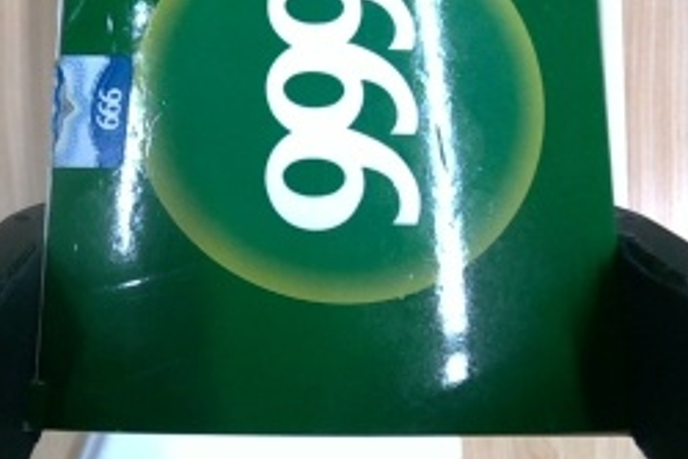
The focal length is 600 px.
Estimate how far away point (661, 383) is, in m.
0.073
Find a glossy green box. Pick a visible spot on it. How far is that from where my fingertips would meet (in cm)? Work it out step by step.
Where the fingertips would meet: at (316, 232), depth ≈ 11.2 cm
Glossy green box: at (331, 218), depth ≈ 8.1 cm
Ahead = object depth - fingertip depth = 8.1 - 11.2 = -3.1 cm
Right of the fingertips ≈ 0.0 cm
Down from the fingertips ≈ -0.4 cm
Distance = √(ahead² + right² + down²) = √((-3.1)² + 0.0² + (-0.4)²) = 3.1 cm
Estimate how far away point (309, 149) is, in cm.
8.2
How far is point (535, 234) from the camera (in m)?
0.081
